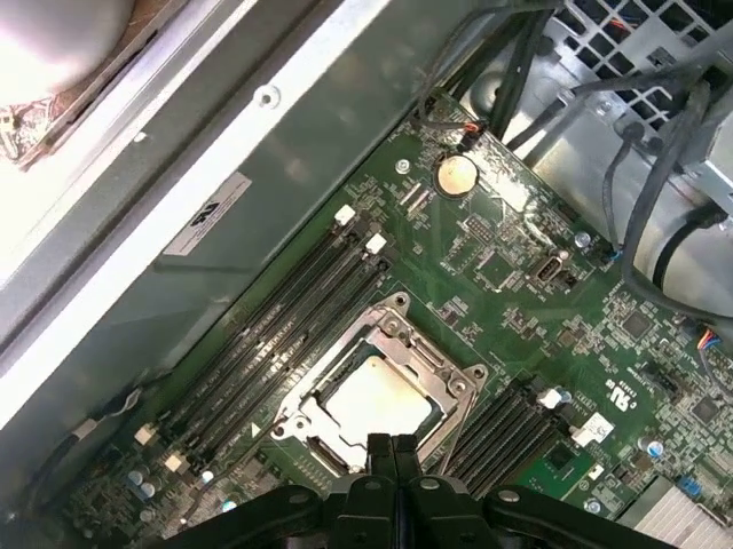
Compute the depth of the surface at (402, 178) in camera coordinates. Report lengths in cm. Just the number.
23.6

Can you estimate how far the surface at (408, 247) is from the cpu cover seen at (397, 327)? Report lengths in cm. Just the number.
4.2

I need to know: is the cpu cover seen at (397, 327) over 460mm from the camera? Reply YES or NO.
NO

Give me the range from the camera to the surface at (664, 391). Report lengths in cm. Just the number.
23.5

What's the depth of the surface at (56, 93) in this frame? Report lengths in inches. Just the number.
10.0

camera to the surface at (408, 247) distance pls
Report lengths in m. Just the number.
0.236

